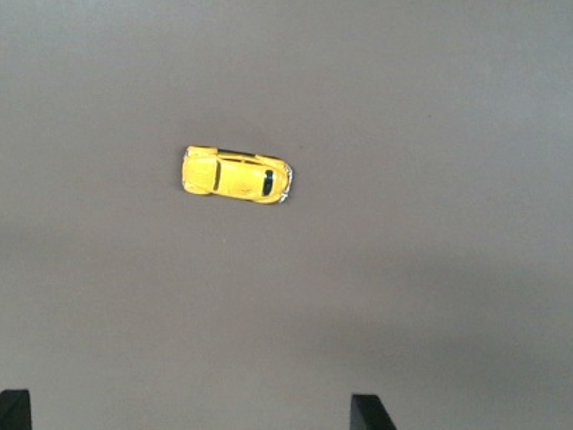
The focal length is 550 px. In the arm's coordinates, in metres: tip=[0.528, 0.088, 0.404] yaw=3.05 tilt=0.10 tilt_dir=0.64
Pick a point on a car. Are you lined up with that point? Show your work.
Car: at (238, 174)
Going straight down, the gripper lands at: (246, 197)
Offset right in the picture: about -0.008 m
Offset up in the picture: about 0.022 m
Picture right, in the arm's axes = (cos(yaw), sin(yaw)) = (cos(3.05), sin(3.05)) = (-0.996, 0.091)
Picture up, in the arm's axes = (-sin(yaw), cos(yaw)) = (-0.091, -0.996)
Move = offset right * picture right + offset up * picture up = -0.008 * (-0.996, 0.091) + 0.022 * (-0.091, -0.996) = (0.006, -0.023) m
New position = tip + move = (0.528, 0.088) + (0.006, -0.023) = (0.534, 0.065) m
Length of the move = sqrt(0.006^2 + (-0.023)^2) = 0.024 m
Lined up (within 0.02 m)? 0.024 >= 0.02, so no
